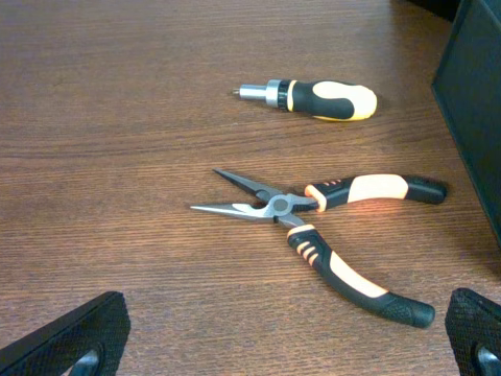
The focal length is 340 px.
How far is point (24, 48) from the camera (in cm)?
34.5
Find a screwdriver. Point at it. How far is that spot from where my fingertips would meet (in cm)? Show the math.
Where the fingertips would meet: pixel (287, 309), depth ≈ 9.5 cm
Screwdriver: pixel (336, 100), depth ≈ 25.1 cm
Forward = object depth − fingertip depth = 25.1 − 9.5 = 15.6 cm
Right of the fingertips ≈ 3.5 cm
Down from the fingertips ≈ -9.9 cm
Total distance = √(forward² + right² + down²) = √(15.6² + 3.5² + (-9.9)²) = 18.8 cm
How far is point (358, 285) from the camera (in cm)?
18.4
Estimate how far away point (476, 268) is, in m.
0.205
